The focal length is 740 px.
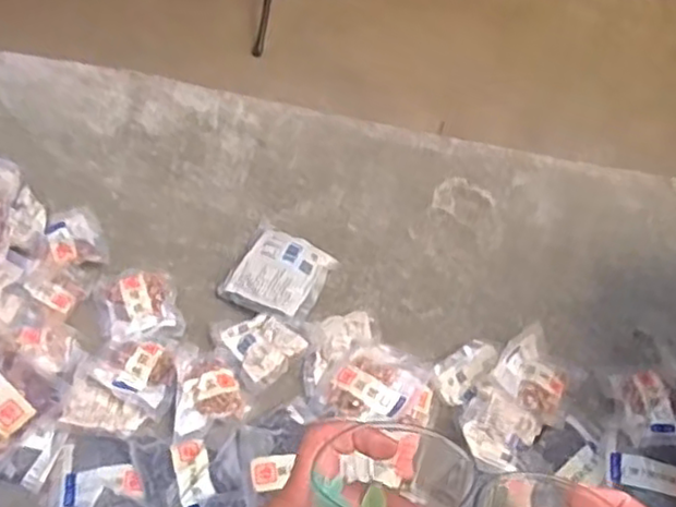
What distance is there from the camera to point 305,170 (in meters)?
1.18

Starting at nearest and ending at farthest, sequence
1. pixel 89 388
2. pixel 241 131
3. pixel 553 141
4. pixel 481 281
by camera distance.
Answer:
pixel 89 388, pixel 481 281, pixel 241 131, pixel 553 141

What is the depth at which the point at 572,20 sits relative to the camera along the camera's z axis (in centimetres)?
205.6

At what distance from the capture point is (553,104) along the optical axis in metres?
1.89

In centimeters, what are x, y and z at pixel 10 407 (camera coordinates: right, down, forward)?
(-41.0, 19.3, 89.9)

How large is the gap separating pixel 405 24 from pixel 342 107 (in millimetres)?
324

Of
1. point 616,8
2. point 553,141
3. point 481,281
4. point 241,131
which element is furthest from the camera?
point 616,8

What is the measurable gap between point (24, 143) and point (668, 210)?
100.5 cm

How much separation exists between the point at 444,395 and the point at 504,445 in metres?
0.10

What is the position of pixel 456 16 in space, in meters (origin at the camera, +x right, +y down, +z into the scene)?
(0.308, -0.604, 2.052)

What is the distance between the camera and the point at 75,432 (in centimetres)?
92.6

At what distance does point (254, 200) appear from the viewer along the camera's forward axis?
45.07 inches

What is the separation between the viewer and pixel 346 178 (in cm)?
117.3

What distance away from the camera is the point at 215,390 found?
37.17 inches

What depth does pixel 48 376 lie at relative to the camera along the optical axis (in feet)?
3.10

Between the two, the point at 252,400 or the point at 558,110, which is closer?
the point at 252,400

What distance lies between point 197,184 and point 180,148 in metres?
0.08

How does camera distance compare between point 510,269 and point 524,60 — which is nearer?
point 510,269

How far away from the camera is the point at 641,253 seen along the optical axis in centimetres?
108.8

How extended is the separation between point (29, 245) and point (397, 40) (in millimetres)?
1229

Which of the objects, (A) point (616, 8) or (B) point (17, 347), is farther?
(A) point (616, 8)

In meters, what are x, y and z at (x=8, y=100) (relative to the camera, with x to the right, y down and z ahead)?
(-0.545, -0.244, 1.264)

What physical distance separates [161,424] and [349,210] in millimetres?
426
